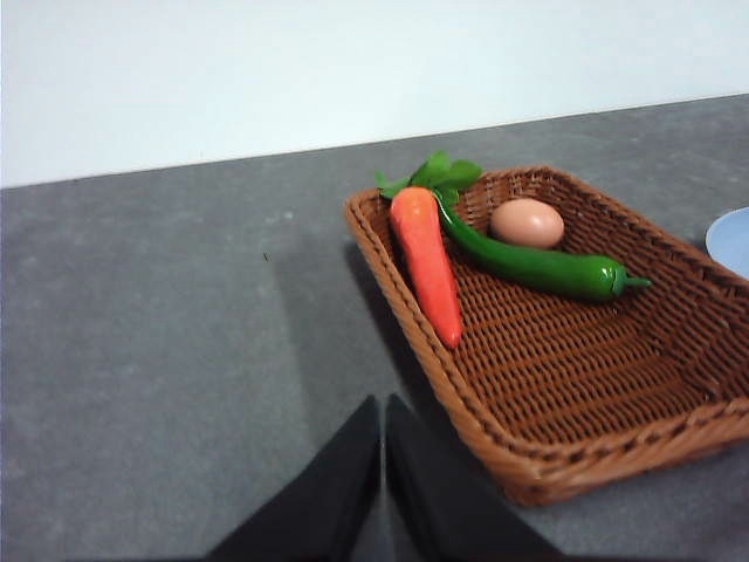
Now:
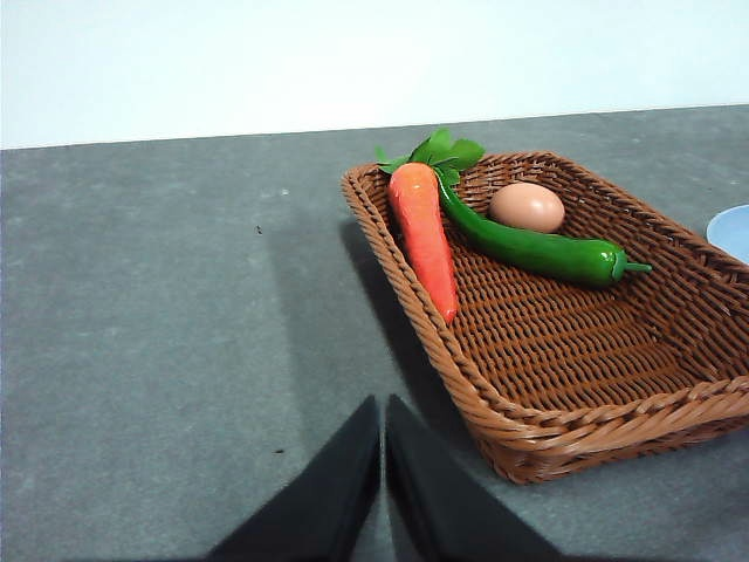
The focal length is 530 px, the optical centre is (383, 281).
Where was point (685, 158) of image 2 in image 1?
[684, 157]
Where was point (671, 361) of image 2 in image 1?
[674, 374]
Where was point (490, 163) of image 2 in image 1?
[489, 180]
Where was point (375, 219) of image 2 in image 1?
[377, 249]
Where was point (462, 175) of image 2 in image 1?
[462, 193]
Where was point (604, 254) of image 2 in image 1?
[604, 270]
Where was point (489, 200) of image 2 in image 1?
[489, 217]
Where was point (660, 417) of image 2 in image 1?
[660, 445]
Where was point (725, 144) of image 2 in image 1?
[724, 139]
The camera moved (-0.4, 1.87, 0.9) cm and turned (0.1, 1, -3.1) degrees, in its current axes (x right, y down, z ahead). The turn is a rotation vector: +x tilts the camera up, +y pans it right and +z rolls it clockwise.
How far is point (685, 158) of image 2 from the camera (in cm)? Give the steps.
Same point in image 1: (684, 157)
Lens distortion: small
Corrected for the turn = (684, 157) rotated by (-0.1, -1, 3.1) degrees = (678, 175)
Disparity in y = 175 - 158 = 17 px
Pixels from centre = 175 - 281 = -106 px
Depth = (focal length · move down - pixels from centre · move ahead) / disparity = (530 · 1.87 - (-106) · 0.9) / 17 = (991.1 - (-95.4)) / 17 = 1086.5 / 17 = 63.9 cm
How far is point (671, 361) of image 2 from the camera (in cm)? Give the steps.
Same point in image 1: (674, 374)
Lens distortion: small
Corrected for the turn = (674, 374) rotated by (-0.1, -1, 3.1) degrees = (657, 389)
Disparity in y = 389 - 361 = 28 px
Pixels from centre = 389 - 281 = 108 px
Depth = (focal length · move down - pixels from centre · move ahead) / disparity = (530 · 1.87 - 108 · 0.9) / 28 = (991.1 - 97.2) / 28 = 893.9 / 28 = 31.9 cm
